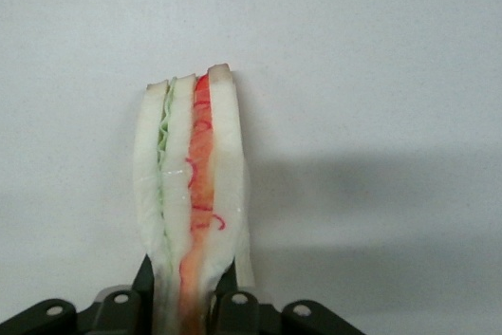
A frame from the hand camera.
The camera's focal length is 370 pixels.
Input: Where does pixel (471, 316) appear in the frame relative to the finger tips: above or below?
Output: In the frame, pixel (471, 316) is below the finger tips.
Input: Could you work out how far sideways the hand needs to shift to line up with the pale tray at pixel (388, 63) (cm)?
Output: 10.1 cm right, roughly.
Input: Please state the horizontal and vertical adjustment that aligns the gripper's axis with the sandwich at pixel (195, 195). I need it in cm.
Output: The move is 0.2 cm right and 3.8 cm up.
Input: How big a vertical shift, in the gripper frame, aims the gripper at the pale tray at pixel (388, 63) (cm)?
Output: Nudge it 9.3 cm up.
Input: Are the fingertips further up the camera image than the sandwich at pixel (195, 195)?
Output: No.
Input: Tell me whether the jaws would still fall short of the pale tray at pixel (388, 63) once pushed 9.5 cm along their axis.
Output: no
